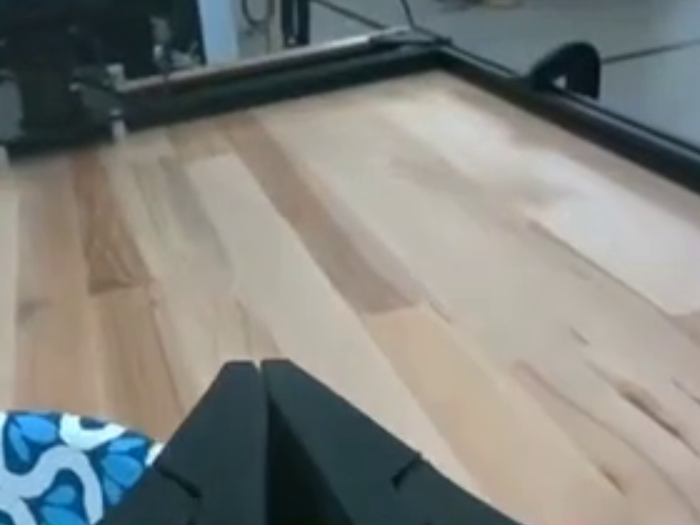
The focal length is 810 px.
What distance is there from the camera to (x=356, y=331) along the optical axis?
41.1cm

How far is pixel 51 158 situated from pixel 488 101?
1.222 ft

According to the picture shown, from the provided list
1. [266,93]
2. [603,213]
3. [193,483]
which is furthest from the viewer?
[266,93]

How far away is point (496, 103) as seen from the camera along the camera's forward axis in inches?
27.45

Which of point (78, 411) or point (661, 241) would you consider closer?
point (78, 411)

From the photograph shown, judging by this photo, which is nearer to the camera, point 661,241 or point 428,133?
point 661,241

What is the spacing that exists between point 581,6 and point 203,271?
14.035 ft

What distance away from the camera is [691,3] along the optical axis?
165.77 inches

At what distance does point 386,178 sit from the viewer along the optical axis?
57.7 cm

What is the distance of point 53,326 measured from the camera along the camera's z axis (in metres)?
0.427

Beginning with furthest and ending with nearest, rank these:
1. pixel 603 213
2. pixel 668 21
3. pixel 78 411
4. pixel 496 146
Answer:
pixel 668 21, pixel 496 146, pixel 603 213, pixel 78 411

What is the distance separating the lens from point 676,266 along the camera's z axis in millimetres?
451

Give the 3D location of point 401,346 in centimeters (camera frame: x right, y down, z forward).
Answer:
(2.2, 4.0, 39.9)

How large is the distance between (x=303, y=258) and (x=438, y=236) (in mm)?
80

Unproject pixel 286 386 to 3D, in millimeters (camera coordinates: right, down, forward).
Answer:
(-8, 15, 97)

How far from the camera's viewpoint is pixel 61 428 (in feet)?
0.790

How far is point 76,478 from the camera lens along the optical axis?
0.779 ft

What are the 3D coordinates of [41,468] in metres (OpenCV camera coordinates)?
(-0.096, 0.065, 0.240)

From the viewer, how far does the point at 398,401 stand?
1.184 ft

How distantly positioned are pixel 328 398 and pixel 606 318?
1.117 ft

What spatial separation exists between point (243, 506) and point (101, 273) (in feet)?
1.430

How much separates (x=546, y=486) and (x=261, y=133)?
43.4cm
